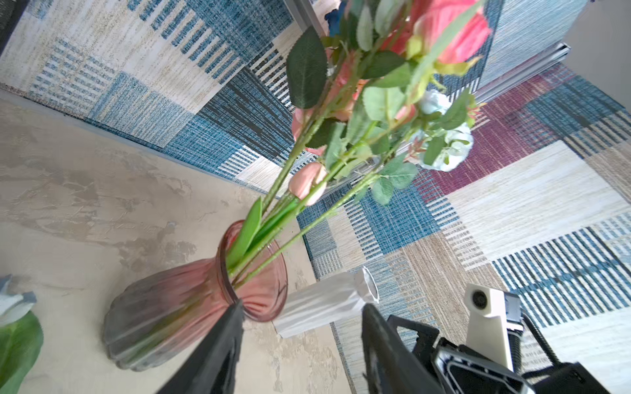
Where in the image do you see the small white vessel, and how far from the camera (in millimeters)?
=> x=324, y=304, 464 mm
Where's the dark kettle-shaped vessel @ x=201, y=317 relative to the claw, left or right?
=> Not found
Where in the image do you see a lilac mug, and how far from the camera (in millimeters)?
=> Not in view
